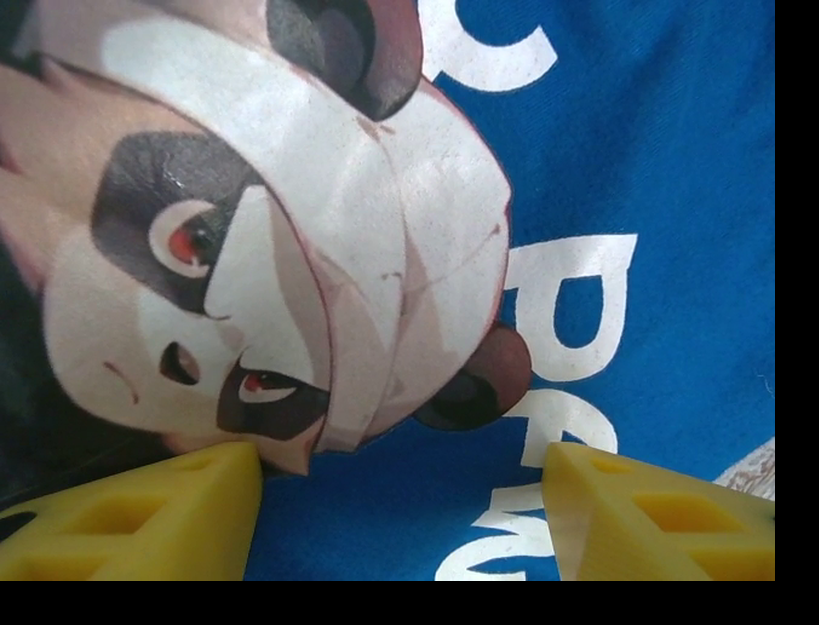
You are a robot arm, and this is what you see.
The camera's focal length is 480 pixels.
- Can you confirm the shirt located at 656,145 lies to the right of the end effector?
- yes
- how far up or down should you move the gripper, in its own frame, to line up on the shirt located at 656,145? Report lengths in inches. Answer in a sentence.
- In the gripper's frame, the shirt located at 656,145 sits relative to its pointing line, up or down, at 2.3 in up.
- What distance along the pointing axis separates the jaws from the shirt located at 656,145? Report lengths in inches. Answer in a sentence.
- Projected onto the approach axis, the distance from the fingertips to the shirt located at 656,145 comes to 0.9 in.
